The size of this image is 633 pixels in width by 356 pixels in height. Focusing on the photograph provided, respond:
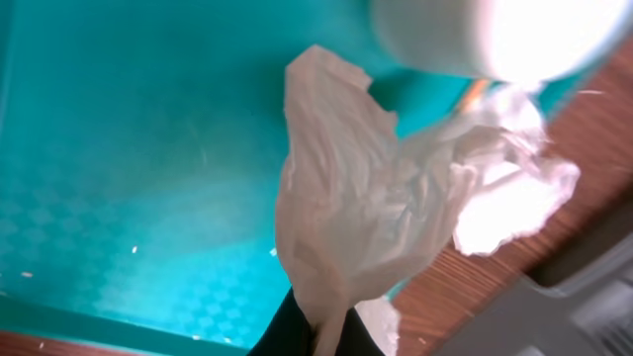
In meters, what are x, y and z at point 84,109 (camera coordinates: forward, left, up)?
(0.176, 0.129, 0.039)

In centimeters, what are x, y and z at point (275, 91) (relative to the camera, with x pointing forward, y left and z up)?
(18.5, 2.4, 5.0)

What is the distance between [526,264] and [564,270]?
28 millimetres

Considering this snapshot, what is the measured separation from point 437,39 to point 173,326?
11.30 inches

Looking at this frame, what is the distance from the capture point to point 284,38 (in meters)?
0.172

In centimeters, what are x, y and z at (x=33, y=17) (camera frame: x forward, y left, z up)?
(15.3, 13.7, 7.8)

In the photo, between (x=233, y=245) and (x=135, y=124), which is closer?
(x=135, y=124)

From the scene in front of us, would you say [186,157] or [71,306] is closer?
[186,157]

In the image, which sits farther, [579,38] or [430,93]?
[430,93]

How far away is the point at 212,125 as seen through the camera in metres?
0.190

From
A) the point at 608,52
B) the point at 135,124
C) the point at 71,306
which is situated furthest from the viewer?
the point at 71,306

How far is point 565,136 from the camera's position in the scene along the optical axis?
23.3cm

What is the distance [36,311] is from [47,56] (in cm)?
19.2

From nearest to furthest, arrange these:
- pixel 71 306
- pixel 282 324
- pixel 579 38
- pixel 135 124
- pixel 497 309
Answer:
pixel 282 324, pixel 579 38, pixel 135 124, pixel 71 306, pixel 497 309

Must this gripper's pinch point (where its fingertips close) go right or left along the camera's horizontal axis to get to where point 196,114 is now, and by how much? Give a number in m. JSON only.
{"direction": "left", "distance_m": 0.069}

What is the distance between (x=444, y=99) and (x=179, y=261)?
0.216 metres

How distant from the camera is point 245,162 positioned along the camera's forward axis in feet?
0.671

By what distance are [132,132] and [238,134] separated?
0.200 ft

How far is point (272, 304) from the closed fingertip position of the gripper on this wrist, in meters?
0.195

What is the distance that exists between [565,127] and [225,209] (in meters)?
0.249

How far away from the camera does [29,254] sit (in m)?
0.217

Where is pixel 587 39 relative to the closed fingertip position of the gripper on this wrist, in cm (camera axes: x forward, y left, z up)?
(1.4, -9.3, 8.2)

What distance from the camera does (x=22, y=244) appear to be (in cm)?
21.3

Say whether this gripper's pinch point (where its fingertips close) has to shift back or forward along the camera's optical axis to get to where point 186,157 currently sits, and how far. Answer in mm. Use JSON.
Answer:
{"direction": "forward", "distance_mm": 103}

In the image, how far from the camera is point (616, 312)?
0.771 feet

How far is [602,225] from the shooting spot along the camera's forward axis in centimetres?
27.3

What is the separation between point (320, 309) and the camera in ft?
0.239
